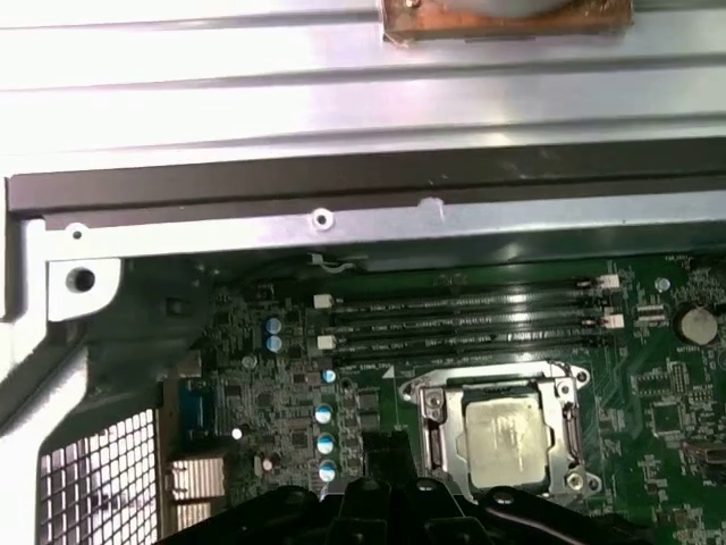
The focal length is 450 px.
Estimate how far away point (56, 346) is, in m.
0.097
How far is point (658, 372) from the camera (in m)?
0.243
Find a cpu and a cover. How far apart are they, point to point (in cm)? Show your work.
Cpu: pixel (505, 436), depth ≈ 22.8 cm
Cover: pixel (499, 376), depth ≈ 23.7 cm
Offset in the image plane ≈ 2.9 cm
Depth offset = 23.7 - 22.8 = 0.9 cm
Straight-line distance = √(offset in the image plane² + depth offset²) = √(2.9² + 0.9²) = 3.0 cm
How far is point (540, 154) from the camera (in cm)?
9.4
